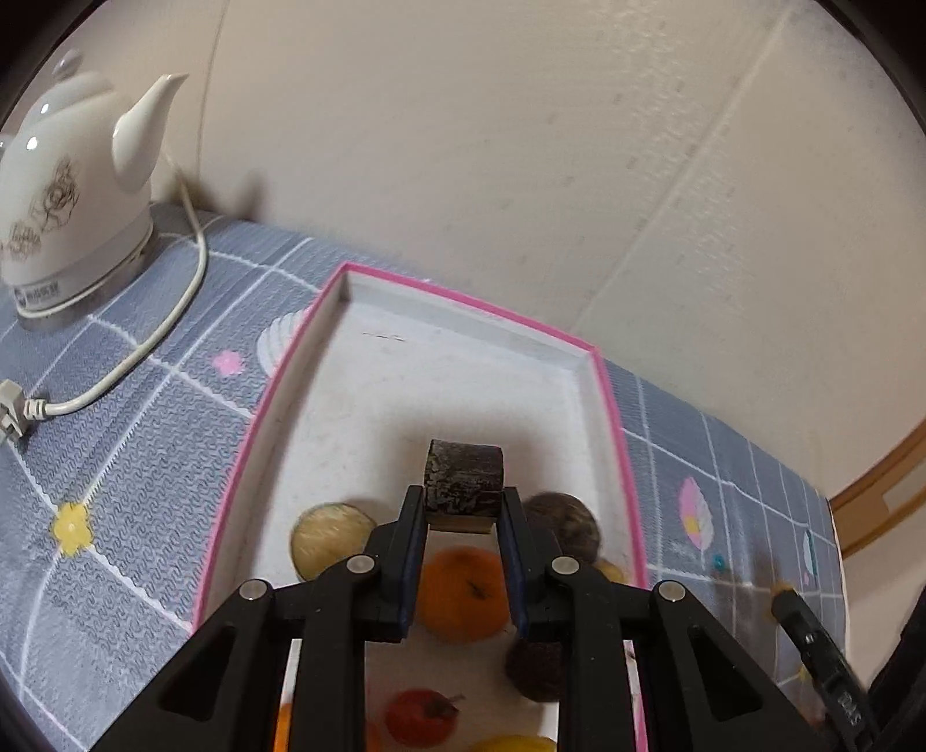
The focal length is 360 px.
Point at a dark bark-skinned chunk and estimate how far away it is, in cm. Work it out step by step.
Location: (463, 480)
Opposite edges: (458, 532), (468, 443)
Size in the image = √((468 − 458)² + (532 − 443)²) = 90 px
Physical size ≈ 3.0 cm
Distance from the camera = focal length × physical size ÷ size in the image = 360 × 3.0 ÷ 90 = 12.0 cm
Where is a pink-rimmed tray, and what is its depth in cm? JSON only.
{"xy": [602, 376], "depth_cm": 23.5}
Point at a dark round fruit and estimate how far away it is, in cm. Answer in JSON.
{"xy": [565, 524], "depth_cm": 15.2}
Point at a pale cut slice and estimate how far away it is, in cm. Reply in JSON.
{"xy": [330, 538], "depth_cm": 11.4}
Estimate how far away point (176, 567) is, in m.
0.102
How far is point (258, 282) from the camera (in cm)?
20.8
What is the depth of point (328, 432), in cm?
16.7
